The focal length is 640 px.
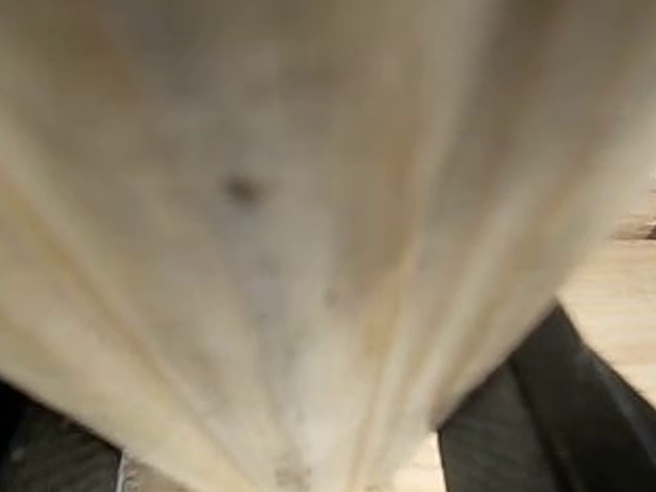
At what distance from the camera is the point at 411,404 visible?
2.85 inches

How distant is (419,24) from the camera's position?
0.038 meters

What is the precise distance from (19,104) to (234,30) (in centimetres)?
1.5

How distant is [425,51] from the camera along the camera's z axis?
3.9cm

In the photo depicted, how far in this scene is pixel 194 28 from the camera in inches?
1.45

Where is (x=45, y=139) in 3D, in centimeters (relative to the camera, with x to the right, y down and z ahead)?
(-1.9, -0.7, 4.2)

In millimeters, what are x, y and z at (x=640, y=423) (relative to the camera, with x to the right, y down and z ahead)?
(30, 17, 65)

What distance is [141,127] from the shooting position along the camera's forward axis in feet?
0.134

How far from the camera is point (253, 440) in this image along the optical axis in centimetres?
7.3

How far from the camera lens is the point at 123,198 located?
45 mm

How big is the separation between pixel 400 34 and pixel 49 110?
0.90 inches

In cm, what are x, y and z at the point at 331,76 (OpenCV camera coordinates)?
(0.0, -1.0, 3.9)

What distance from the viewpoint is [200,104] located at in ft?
0.130

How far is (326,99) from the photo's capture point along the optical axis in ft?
0.131

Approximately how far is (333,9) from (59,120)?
0.019m
